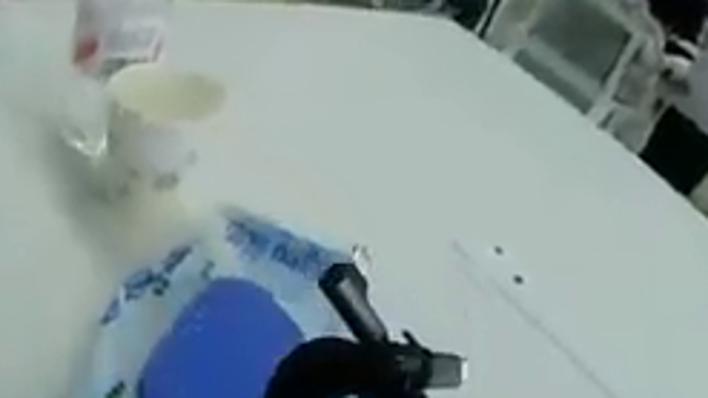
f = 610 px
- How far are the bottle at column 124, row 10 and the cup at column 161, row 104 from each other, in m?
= 0.070
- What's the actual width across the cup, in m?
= 0.053
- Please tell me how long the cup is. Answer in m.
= 0.079
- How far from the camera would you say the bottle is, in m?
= 0.359
